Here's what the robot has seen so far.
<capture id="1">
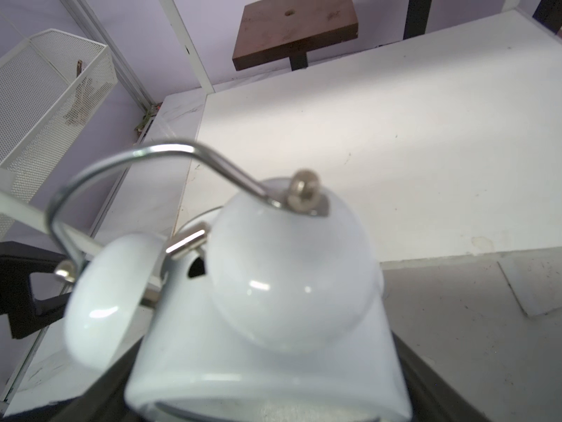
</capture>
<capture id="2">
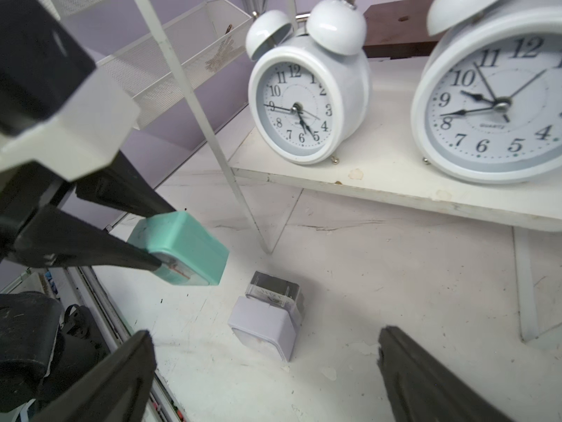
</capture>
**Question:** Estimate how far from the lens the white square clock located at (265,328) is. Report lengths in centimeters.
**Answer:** roughly 23.7 centimetres

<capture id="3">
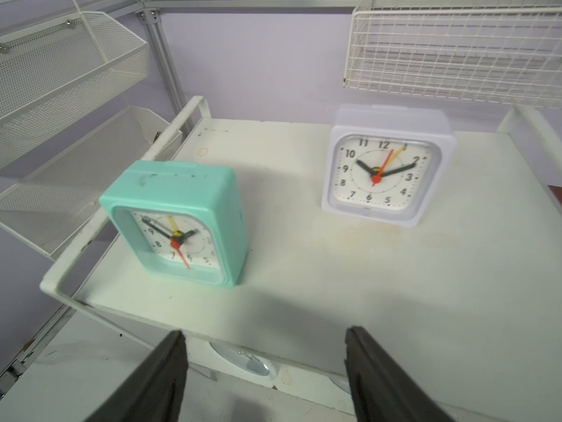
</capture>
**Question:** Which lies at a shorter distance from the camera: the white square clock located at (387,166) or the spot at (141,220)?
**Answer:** the spot at (141,220)

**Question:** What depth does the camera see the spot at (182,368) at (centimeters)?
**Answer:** roughly 8.7 centimetres

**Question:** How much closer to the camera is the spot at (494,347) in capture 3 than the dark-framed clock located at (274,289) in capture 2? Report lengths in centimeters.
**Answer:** 14.5 centimetres

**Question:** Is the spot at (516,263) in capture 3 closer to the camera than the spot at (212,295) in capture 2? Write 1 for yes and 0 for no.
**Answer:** 1

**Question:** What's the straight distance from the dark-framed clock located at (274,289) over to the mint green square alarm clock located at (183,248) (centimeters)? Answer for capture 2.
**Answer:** roughly 13.1 centimetres

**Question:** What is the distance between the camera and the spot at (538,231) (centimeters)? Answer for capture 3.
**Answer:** roughly 15.6 centimetres

